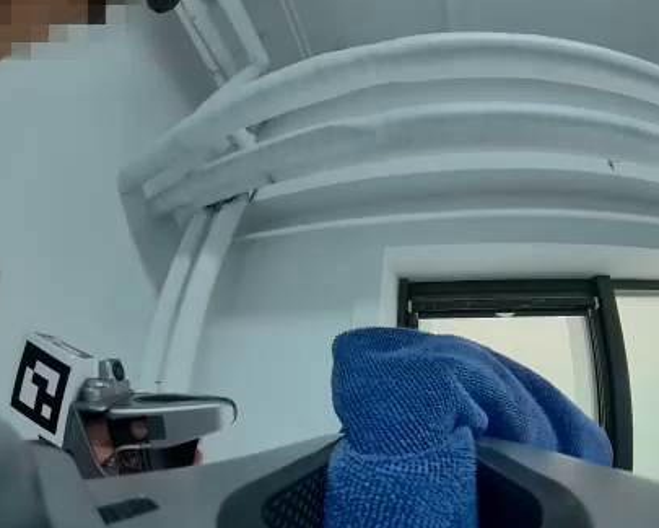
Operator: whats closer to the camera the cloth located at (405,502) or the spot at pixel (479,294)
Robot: the cloth located at (405,502)
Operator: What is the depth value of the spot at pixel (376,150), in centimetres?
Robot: about 70.5 centimetres
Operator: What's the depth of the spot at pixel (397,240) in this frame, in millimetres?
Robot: about 843 millimetres
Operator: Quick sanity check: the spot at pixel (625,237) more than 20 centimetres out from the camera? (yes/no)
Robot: yes
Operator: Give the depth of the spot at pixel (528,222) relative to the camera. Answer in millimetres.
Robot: about 663 millimetres
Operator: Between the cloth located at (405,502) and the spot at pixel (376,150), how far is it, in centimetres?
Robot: about 77.7 centimetres
